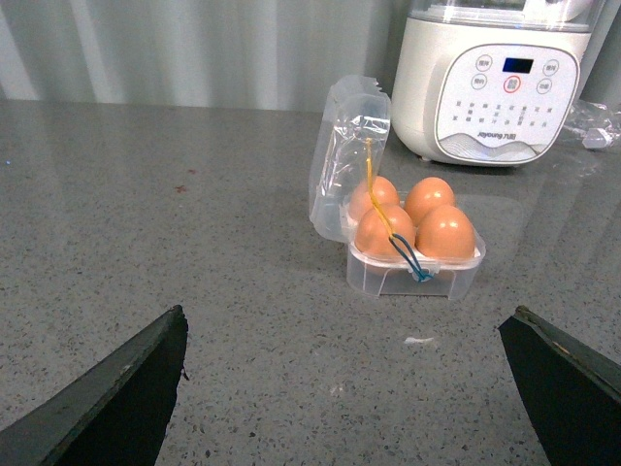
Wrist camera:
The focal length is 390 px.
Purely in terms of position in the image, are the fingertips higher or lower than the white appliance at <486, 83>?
lower
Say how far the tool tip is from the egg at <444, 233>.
0.186 metres
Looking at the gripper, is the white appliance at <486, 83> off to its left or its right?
right
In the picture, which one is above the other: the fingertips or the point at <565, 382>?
the fingertips
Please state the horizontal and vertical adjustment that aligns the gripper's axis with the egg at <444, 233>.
right by 0.084 metres, then down by 0.060 metres
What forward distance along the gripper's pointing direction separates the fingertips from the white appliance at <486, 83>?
0.375 metres
